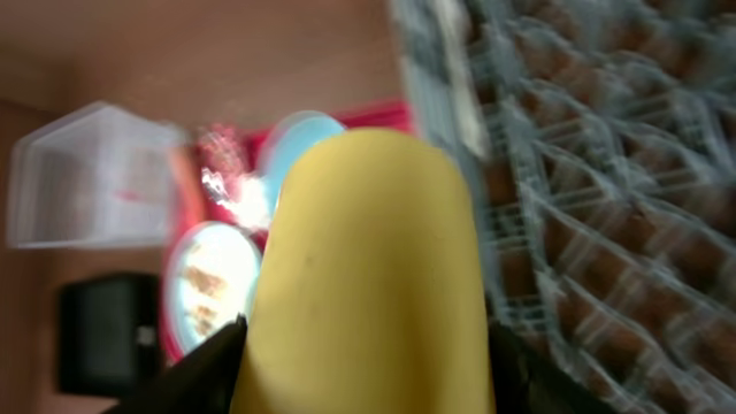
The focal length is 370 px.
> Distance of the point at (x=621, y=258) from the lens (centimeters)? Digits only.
26.7
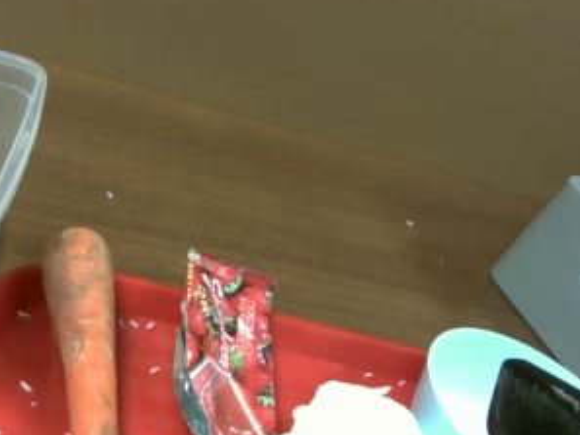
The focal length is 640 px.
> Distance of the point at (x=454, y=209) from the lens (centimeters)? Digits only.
65.6
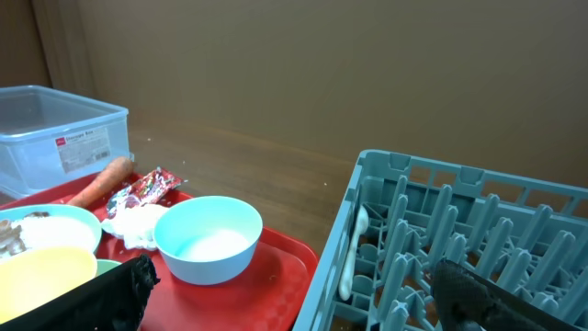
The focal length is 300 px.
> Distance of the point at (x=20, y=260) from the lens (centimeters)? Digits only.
24.4
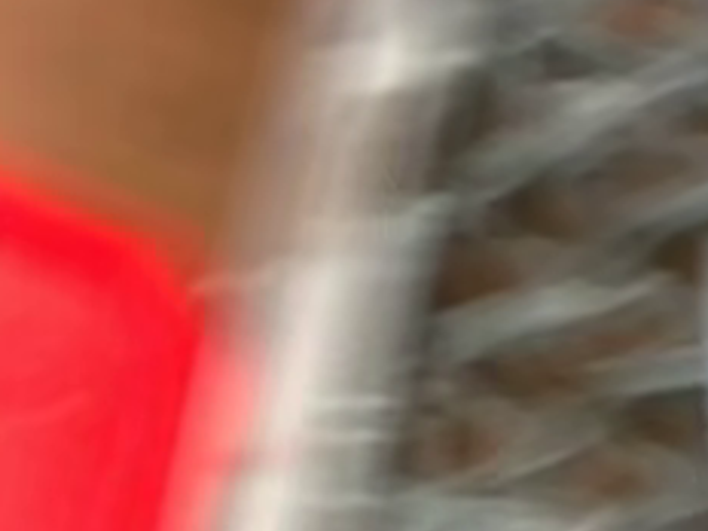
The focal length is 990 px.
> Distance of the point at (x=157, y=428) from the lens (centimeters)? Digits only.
28.6
